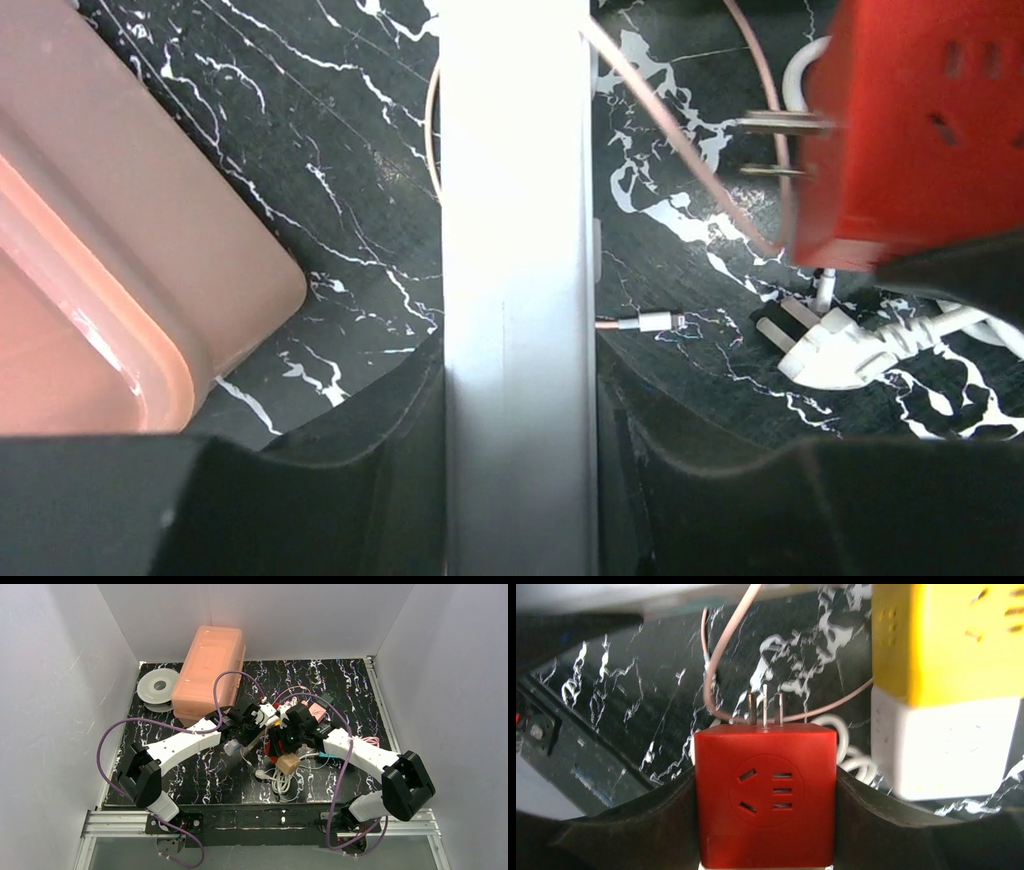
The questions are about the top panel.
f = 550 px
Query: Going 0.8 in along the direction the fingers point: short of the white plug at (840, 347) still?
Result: yes
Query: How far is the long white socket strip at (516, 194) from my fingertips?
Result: It's 0.051 m.
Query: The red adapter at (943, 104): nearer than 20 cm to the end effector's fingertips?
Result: yes
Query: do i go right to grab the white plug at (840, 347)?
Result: yes
